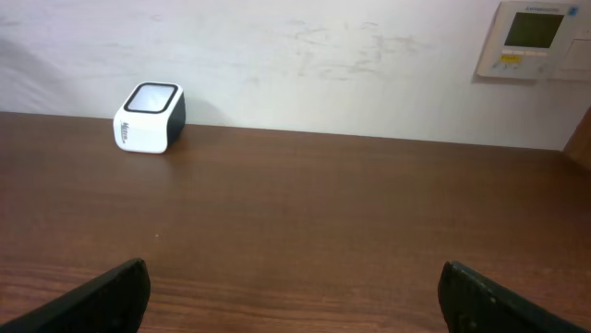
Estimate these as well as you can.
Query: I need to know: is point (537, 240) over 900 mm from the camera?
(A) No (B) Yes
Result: (A)
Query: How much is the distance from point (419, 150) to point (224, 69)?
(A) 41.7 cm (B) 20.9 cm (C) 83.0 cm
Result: (A)
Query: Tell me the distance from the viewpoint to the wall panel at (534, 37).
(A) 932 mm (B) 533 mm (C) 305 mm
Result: (B)
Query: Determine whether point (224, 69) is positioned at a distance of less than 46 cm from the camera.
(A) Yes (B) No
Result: (B)
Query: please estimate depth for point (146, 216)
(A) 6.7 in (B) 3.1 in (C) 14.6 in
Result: (C)
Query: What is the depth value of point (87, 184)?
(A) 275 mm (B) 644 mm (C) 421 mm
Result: (C)
